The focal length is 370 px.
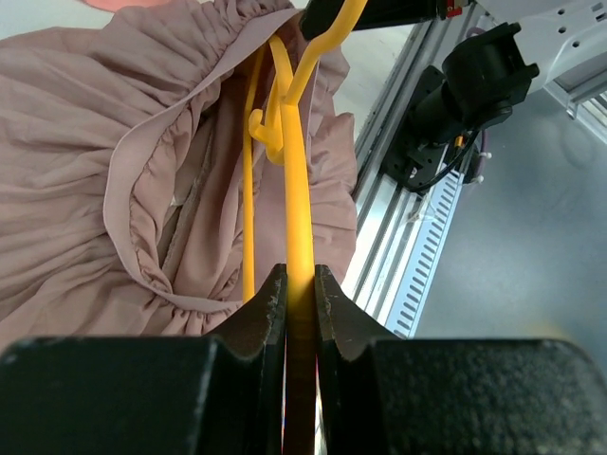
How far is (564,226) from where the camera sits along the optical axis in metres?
0.57

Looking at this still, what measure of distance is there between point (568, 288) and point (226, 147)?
1.761ft

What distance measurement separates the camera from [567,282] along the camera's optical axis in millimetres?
543

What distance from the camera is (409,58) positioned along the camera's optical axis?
53.7 cm

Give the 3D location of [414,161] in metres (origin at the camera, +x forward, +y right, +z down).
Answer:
(0.463, 0.143, -0.084)

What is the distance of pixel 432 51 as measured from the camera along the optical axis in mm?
558

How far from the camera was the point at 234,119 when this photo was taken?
33.4 centimetres

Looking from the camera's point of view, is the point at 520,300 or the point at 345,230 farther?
the point at 520,300

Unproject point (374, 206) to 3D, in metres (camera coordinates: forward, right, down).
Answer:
(0.441, 0.086, -0.026)

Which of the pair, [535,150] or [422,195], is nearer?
[422,195]

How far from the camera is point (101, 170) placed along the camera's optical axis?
0.27 m

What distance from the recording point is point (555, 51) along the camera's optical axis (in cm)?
33.9

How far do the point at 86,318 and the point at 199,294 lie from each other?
0.265 ft

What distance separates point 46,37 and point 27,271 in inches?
7.89

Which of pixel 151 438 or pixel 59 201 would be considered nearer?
pixel 151 438

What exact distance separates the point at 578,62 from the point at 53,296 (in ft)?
1.61

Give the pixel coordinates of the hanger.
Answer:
[295, 189]

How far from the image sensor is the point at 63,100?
27.8cm
